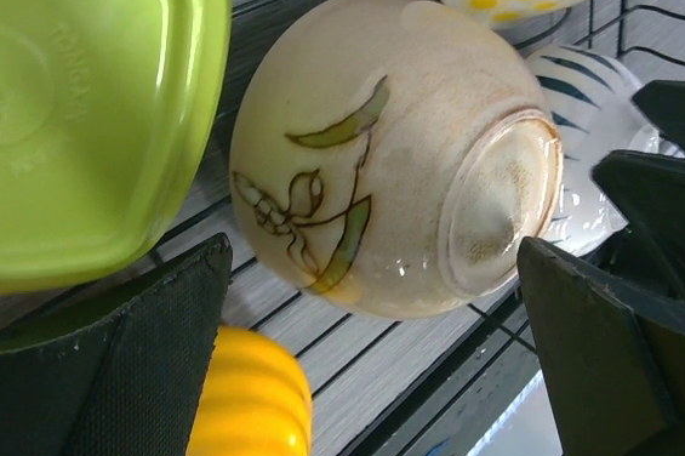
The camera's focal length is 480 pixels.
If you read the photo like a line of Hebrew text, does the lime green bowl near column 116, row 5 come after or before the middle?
after
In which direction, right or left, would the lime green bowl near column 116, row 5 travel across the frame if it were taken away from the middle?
left
